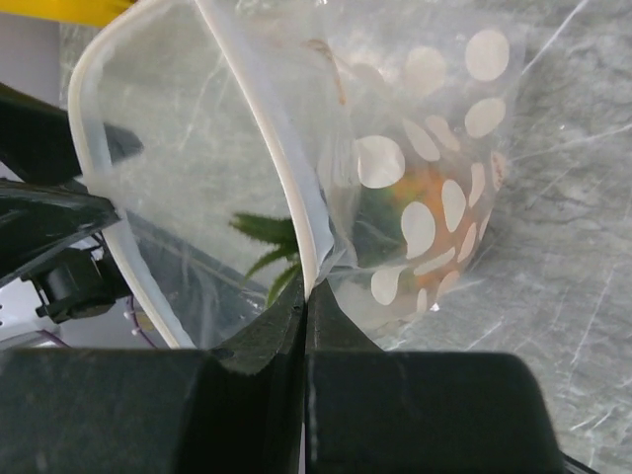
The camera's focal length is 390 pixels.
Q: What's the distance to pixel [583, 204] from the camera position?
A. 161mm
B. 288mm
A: B
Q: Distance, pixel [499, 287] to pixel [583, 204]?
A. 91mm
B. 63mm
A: A
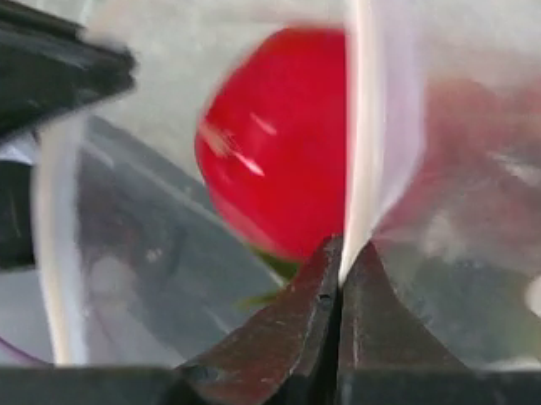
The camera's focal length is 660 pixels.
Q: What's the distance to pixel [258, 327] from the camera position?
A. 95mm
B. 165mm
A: A
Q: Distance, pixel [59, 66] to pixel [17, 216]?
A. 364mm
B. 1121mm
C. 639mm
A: A
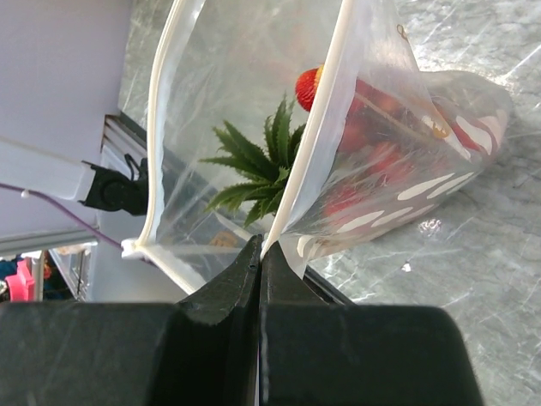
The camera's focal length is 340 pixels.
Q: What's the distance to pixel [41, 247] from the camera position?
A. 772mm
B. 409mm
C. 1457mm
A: A
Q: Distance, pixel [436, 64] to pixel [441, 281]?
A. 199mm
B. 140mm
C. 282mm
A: A
